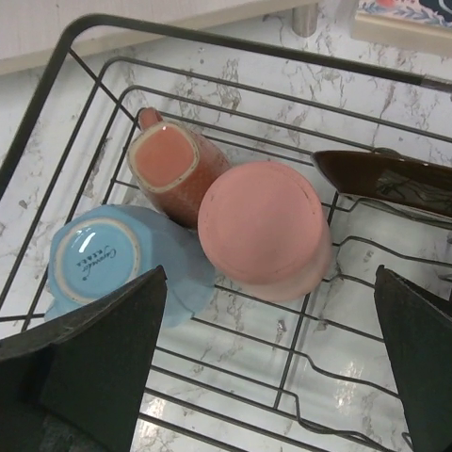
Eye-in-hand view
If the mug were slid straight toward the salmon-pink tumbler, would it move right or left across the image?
right

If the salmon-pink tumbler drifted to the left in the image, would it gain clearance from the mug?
no

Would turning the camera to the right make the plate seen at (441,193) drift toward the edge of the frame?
no

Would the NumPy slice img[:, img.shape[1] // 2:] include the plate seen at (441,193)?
yes

